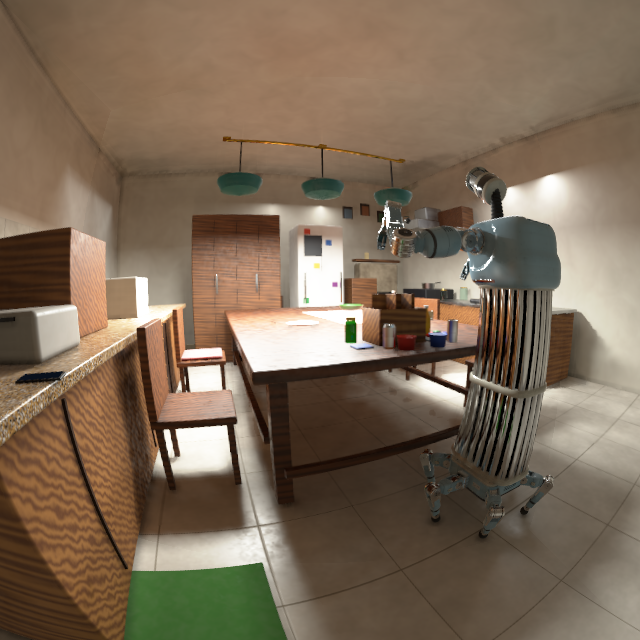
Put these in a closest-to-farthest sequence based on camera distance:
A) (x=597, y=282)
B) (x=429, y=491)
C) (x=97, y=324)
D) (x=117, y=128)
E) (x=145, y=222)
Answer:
(x=429, y=491) < (x=97, y=324) < (x=597, y=282) < (x=117, y=128) < (x=145, y=222)

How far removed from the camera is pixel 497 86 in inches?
91.42

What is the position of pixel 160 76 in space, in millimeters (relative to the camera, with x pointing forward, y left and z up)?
(2182, 1639, 2502)

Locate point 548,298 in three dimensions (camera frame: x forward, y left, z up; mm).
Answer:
(1000, -912, 86)

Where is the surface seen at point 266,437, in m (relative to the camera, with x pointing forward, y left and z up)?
(1.700, 0.312, -0.685)

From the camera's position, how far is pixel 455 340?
5.557 feet

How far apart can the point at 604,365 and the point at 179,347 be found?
4.754 m

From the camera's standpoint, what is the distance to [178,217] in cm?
513.4

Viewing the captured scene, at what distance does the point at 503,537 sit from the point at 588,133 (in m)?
4.410

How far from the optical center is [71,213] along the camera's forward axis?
9.238 ft

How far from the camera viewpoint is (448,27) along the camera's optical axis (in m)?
1.619

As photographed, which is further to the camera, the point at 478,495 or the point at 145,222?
the point at 145,222

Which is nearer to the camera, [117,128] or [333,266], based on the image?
[117,128]

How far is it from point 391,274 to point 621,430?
4843mm

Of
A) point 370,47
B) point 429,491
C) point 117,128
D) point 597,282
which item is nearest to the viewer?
point 429,491

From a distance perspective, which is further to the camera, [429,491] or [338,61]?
[338,61]

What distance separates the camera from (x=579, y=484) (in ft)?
3.925

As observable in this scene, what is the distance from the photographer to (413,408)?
271.0cm

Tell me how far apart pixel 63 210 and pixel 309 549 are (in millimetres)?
4033

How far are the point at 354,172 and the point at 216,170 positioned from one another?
8.810ft

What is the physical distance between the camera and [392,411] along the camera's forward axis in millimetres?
2674

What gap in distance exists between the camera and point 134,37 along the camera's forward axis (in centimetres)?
150.8

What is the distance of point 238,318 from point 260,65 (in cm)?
270.1
